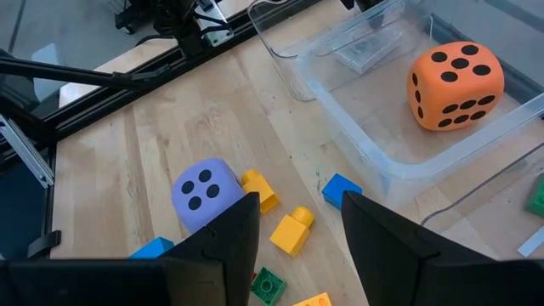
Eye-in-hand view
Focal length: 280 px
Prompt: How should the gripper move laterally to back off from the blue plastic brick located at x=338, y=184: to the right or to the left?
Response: left

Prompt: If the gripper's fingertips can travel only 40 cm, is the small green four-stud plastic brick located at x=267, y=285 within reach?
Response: yes

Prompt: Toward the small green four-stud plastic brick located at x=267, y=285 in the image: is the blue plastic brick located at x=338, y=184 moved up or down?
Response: down

